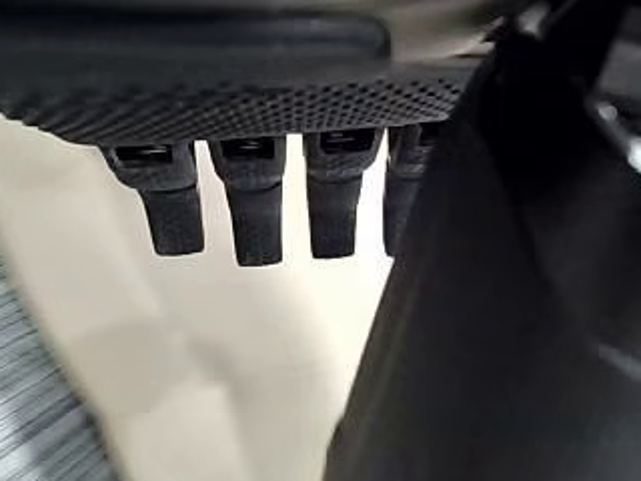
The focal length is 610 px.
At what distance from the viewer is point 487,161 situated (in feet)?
0.23

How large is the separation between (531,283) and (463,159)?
1.6 cm

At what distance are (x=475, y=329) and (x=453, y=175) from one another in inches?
0.77

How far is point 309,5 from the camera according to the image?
65mm

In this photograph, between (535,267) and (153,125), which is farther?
(153,125)

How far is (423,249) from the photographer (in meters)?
0.08

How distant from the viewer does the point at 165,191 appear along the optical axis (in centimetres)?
15.5

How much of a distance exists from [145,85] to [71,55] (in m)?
0.01

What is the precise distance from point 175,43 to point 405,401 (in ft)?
0.20

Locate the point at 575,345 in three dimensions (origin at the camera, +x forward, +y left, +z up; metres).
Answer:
(0.071, -0.029, -0.012)

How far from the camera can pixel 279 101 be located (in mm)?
91

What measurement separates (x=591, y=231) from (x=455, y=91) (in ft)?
0.13

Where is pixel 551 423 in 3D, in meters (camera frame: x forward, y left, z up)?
(0.076, -0.028, -0.022)

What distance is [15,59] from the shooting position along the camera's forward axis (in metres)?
0.07

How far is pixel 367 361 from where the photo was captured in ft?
0.34

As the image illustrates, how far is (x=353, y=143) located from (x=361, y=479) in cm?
6.5

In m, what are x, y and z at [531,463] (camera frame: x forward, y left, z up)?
(0.079, -0.026, -0.027)

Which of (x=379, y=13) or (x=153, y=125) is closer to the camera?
(x=379, y=13)

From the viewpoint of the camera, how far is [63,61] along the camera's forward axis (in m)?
0.07

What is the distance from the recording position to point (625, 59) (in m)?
0.06
